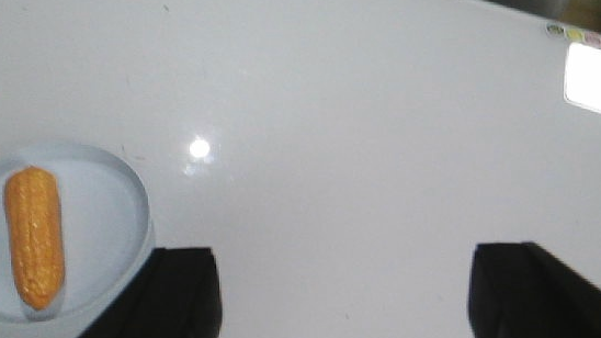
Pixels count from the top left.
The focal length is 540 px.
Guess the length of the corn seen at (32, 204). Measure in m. I'd say 0.130 metres.
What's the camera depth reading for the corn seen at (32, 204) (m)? The depth is 0.499 metres.
